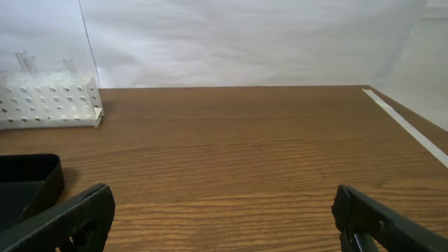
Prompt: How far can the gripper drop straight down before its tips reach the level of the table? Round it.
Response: 17 cm

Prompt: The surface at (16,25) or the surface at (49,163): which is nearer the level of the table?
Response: The surface at (49,163)

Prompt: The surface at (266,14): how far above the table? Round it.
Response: 18 cm

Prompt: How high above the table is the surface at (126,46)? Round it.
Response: 11 cm

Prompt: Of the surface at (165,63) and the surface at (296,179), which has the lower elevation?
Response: The surface at (296,179)

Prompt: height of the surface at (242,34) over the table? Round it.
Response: 14 cm

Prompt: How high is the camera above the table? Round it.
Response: 25 cm

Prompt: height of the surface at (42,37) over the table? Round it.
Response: 12 cm

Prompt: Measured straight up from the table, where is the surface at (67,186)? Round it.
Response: 0 cm

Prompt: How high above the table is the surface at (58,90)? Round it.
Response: 8 cm

